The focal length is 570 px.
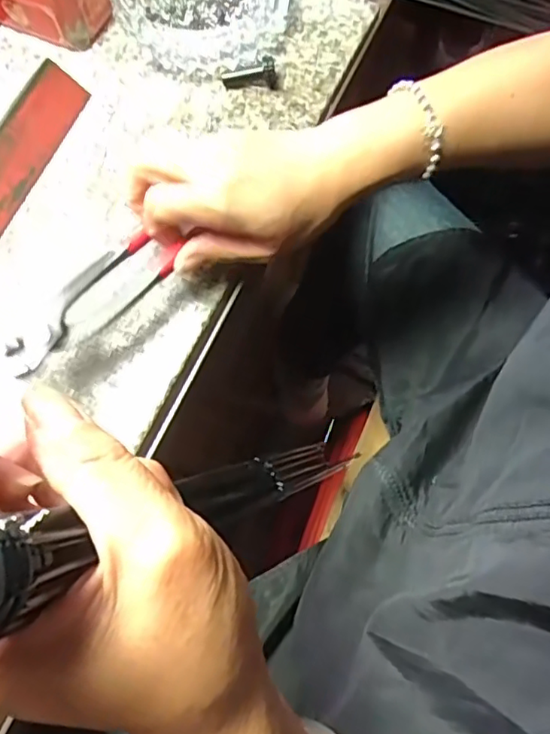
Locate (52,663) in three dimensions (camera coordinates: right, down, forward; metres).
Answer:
(-0.050, 0.066, 0.130)

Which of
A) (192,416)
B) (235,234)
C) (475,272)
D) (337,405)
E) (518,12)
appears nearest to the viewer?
(235,234)

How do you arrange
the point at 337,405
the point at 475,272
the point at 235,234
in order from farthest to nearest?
the point at 337,405, the point at 475,272, the point at 235,234

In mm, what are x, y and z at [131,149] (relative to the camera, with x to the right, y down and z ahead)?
(-98, -149, 384)

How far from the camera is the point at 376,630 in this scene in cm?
28.3

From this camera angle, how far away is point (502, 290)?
497 mm

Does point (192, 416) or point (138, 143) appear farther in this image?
point (192, 416)

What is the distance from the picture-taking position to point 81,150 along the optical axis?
38.7 cm

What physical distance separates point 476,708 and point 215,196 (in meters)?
0.25

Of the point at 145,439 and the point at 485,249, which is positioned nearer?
the point at 145,439

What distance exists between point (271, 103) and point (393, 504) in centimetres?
28.8

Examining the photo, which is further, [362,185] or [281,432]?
[281,432]

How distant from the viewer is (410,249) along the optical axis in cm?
51.7

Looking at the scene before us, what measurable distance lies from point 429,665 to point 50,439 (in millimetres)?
184

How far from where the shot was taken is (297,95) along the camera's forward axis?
0.40 m

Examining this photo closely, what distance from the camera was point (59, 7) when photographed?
38.4 centimetres

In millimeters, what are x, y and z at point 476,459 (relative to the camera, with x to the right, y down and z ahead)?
(119, 54, 339)

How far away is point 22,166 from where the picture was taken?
0.37 m

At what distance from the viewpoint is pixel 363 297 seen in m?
0.52

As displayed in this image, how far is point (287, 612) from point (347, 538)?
0.10m

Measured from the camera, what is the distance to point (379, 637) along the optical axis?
27.7cm

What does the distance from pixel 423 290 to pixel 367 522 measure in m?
0.23

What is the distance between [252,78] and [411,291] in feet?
0.75
